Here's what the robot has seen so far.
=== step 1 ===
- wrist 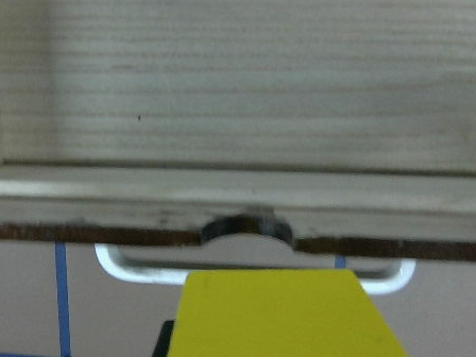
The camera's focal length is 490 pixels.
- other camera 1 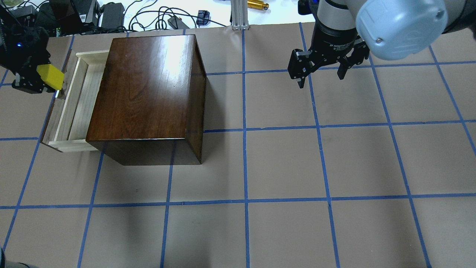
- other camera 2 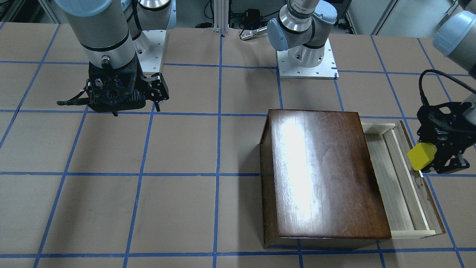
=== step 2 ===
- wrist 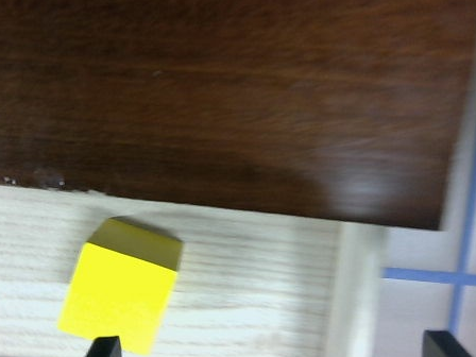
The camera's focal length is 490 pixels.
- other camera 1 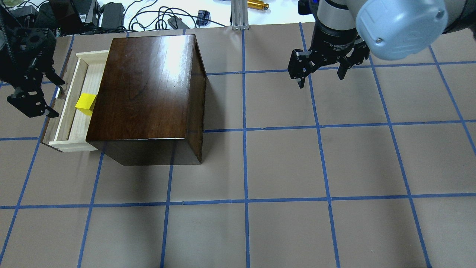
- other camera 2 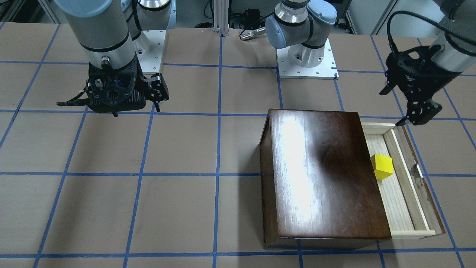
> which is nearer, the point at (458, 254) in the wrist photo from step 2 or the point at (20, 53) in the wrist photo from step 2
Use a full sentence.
Of the point at (20, 53) in the wrist photo from step 2 and the point at (458, 254) in the wrist photo from step 2, the one nearer the lens is the point at (20, 53) in the wrist photo from step 2.
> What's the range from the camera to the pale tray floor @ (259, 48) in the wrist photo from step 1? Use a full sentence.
In camera coordinates, the pale tray floor @ (259, 48) in the wrist photo from step 1 has a depth of 10.5 inches.
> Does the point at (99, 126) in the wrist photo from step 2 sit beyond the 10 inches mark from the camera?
nope
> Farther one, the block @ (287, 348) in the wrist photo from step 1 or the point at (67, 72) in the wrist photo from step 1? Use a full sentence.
Of the block @ (287, 348) in the wrist photo from step 1 and the point at (67, 72) in the wrist photo from step 1, the camera is farther from the point at (67, 72) in the wrist photo from step 1.
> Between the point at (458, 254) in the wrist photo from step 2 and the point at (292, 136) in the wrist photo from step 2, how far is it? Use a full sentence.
From the point at (292, 136) in the wrist photo from step 2 to the point at (458, 254) in the wrist photo from step 2 it is 11.9 inches.
